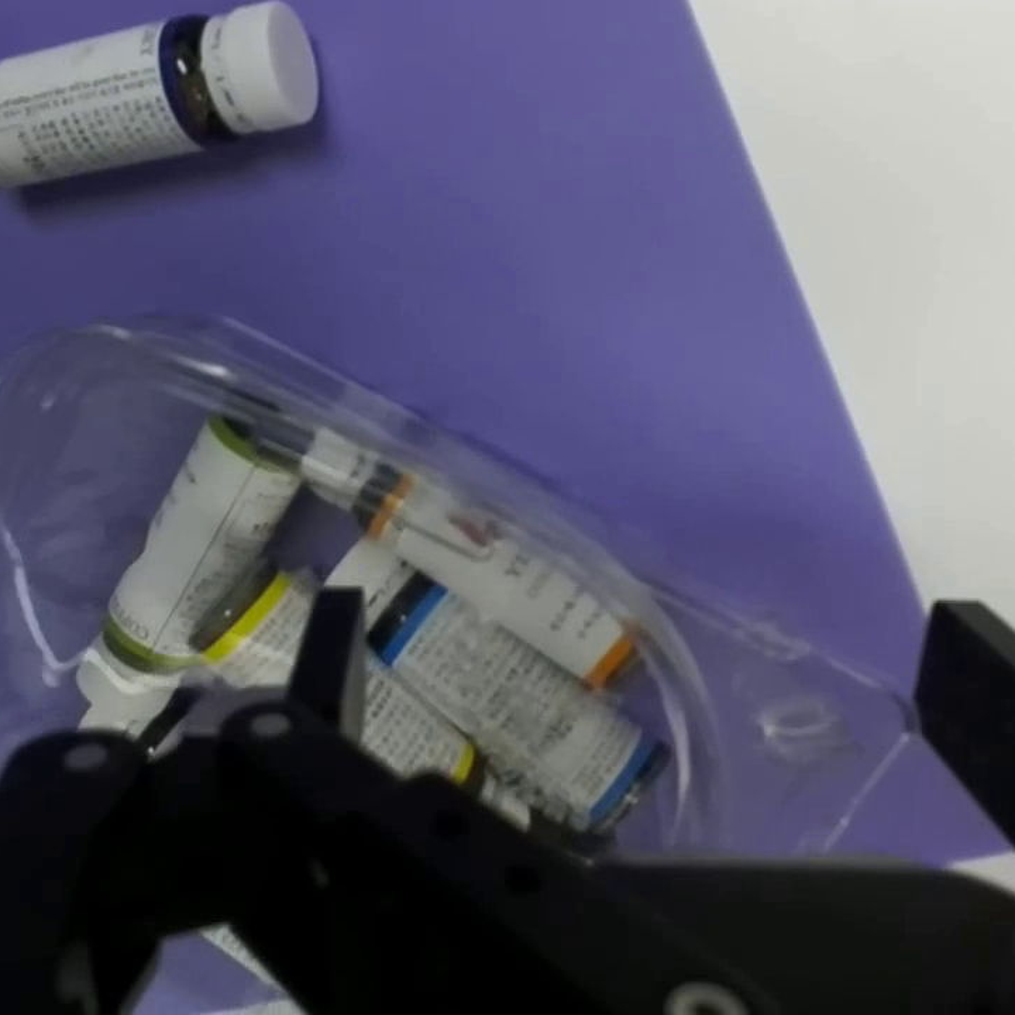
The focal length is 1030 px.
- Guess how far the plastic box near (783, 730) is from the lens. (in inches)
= 6.3
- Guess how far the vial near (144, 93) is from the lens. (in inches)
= 7.7
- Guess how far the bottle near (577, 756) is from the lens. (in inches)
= 8.4
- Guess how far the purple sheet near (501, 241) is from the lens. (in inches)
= 8.2
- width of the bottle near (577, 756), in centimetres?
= 2.3
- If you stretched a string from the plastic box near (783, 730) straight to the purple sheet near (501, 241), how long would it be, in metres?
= 0.109
